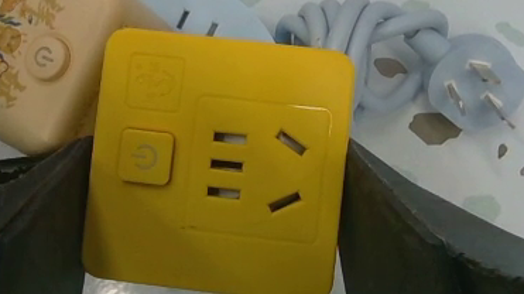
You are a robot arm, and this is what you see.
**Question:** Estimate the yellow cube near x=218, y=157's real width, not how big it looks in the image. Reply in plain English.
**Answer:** 5.7 cm wide.

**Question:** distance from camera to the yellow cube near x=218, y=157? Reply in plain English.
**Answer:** Roughly 12.7 cm from the viewpoint.

